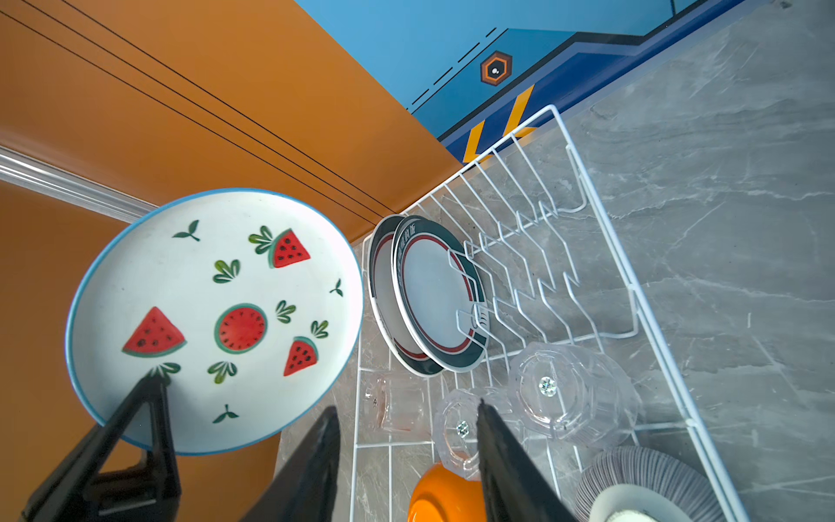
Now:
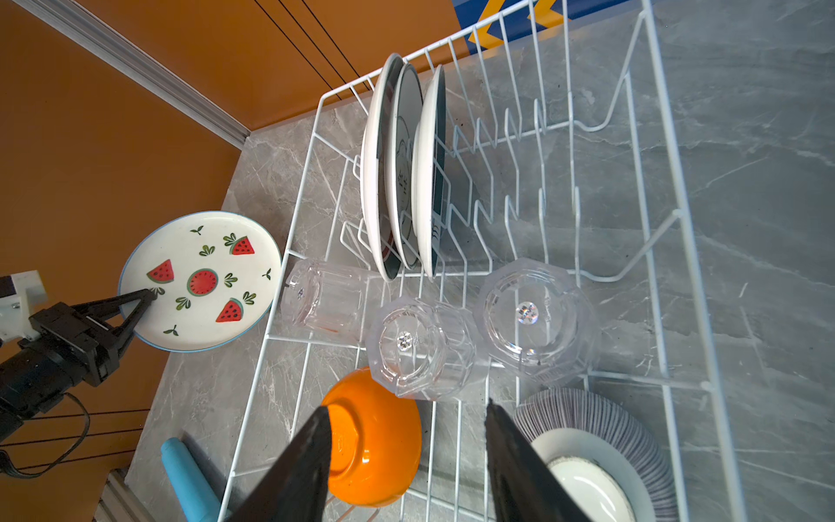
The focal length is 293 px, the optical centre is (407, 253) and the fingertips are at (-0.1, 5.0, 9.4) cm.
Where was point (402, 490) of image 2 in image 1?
out of view
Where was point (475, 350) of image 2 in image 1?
[524, 426]
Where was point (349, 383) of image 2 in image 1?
[429, 478]
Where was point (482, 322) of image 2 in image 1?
[518, 401]
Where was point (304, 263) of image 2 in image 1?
[373, 376]
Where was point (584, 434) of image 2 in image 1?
[633, 488]
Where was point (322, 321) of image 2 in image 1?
[396, 423]
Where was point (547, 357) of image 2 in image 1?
[571, 421]
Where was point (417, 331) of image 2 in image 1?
[472, 418]
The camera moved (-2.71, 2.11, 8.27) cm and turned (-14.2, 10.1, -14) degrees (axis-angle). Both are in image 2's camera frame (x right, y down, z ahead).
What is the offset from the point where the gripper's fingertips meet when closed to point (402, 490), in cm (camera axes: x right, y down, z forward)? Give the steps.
Match in image 1: out of view, so can't triangulate
Depth ≈ 25.8 cm
Right of the camera ≈ -0.4 cm
Down from the camera ≈ 19.6 cm
From the fingertips = (right, down, depth) - fingertips = (-0.4, 19.6, 25.8) - (-0.1, 5.0, 9.4) = (-0.3, 14.6, 16.4) cm
Between the fingers? no
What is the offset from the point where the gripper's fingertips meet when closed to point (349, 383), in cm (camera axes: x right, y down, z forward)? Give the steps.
Match in image 1: (429, 478)
Lens distortion: small, but non-square pixels can throw off triangulation
Depth ≈ 28.0 cm
Right of the camera ≈ -5.6 cm
Down from the camera ≈ 11.7 cm
From the fingertips = (right, down, depth) - fingertips = (-5.6, 11.7, 28.0) - (-0.1, 5.0, 9.4) = (-5.5, 6.7, 18.6) cm
Between the fingers? no
